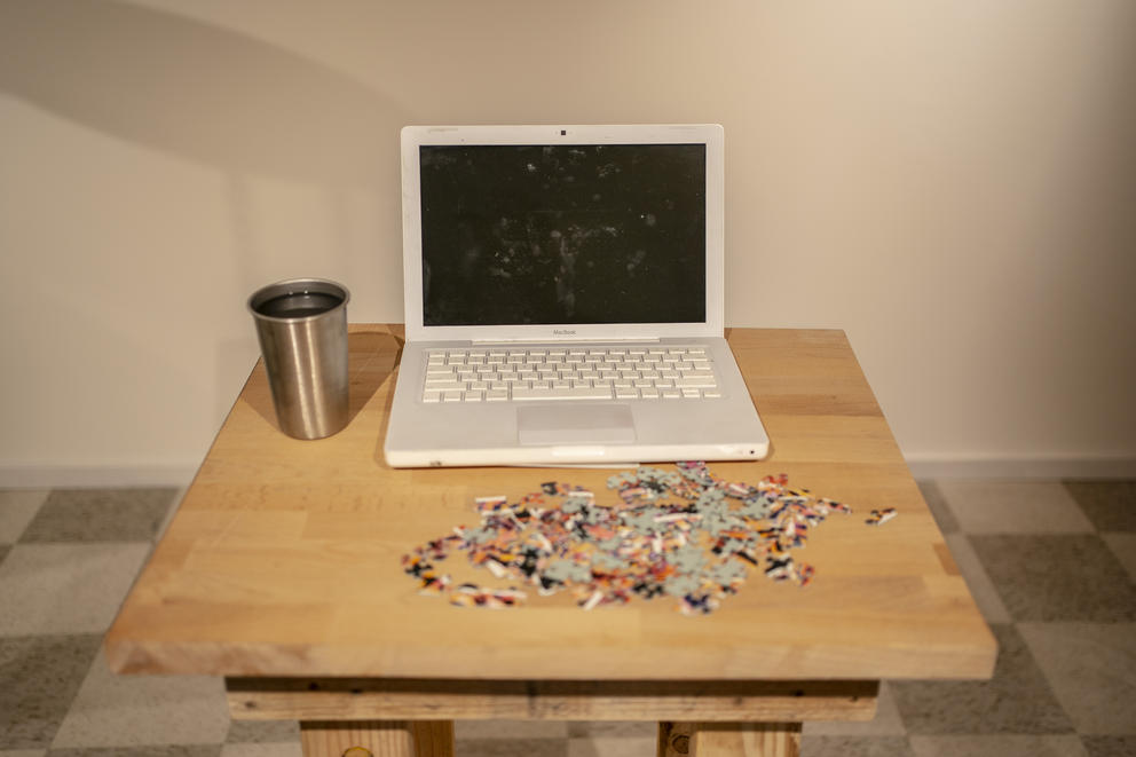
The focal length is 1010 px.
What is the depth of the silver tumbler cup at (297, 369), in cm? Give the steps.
Edge pixels: (300, 279), (299, 440)
Actual span ≈ 19.3 cm
Span in pixels = √((300 − 299)² + (440 − 279)²) = 161 px
Depth = focal length × actual span / span in pixels = 1010 × 19.3 / 161 = 121.1 cm
